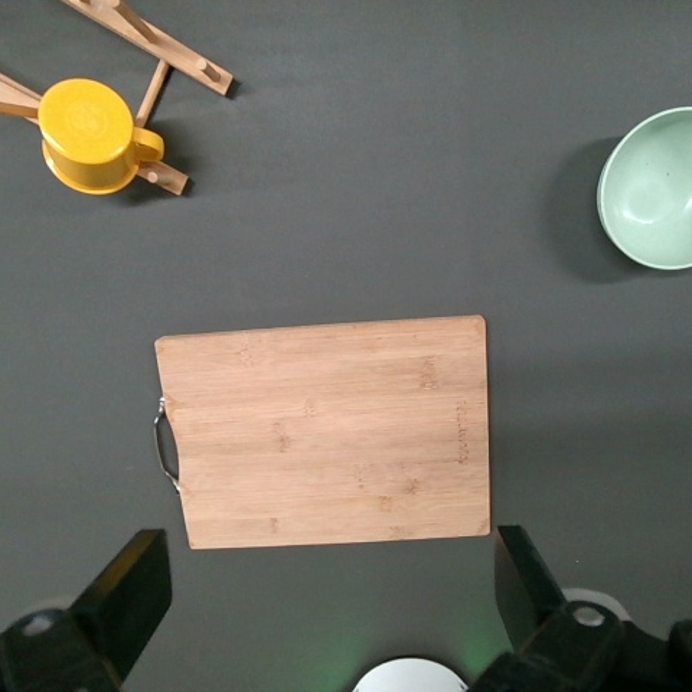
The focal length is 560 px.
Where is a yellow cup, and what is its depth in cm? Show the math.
Pixel: (94, 147)
Opposite edges: (45, 93), (131, 179)
Span in the image = sqrt((131 - 45)^2 + (179 - 93)^2) = 122 px
Physical span ≈ 9.3 cm
Distance = focal length * physical span / span in the image = 560 * 9.3 / 122 = 42.7 cm
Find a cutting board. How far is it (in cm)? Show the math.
Pixel: (333, 433)
Opposite edges: (176, 443), (488, 425)
Span in the image = sqrt((488 - 176)^2 + (443 - 425)^2) = 313 px
Physical span ≈ 32.6 cm
Distance = focal length * physical span / span in the image = 560 * 32.6 / 313 = 58.3 cm
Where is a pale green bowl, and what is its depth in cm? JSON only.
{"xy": [679, 179], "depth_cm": 51.0}
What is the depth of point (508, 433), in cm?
58.4
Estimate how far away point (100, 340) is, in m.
0.57
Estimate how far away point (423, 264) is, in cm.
54.6
